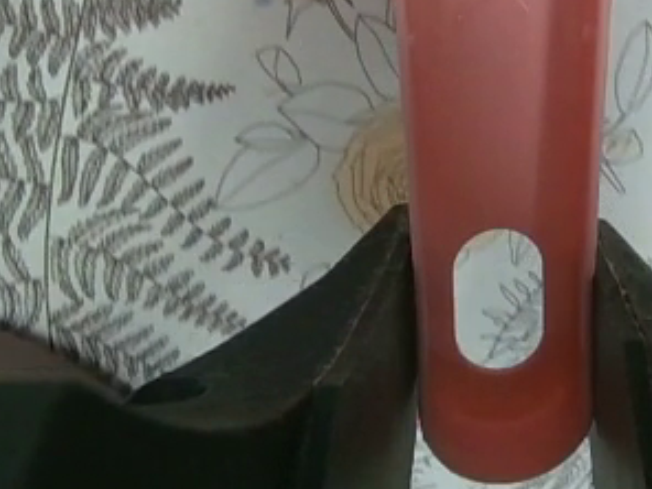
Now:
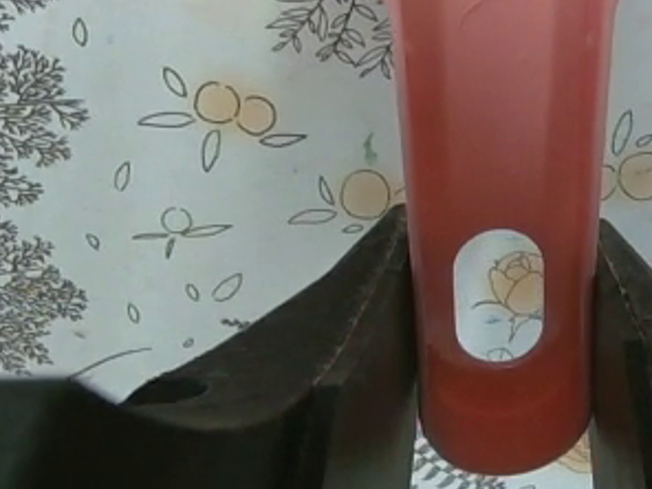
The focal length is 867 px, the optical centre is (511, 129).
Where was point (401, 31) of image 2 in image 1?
moved
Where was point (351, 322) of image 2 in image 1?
on the gripper
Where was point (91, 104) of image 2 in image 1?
out of view
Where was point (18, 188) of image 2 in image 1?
out of view
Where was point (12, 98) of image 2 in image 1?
out of view
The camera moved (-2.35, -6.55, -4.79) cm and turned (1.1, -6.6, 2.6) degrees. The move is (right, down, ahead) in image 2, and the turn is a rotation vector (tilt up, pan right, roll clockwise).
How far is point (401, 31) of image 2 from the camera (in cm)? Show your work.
Match in image 1: it moved, so can't triangulate
Depth by eye ≈ 10.2 cm
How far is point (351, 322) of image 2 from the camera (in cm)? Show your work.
Match in image 1: it moves with the camera, so can't triangulate
Depth by eye ≈ 9.3 cm
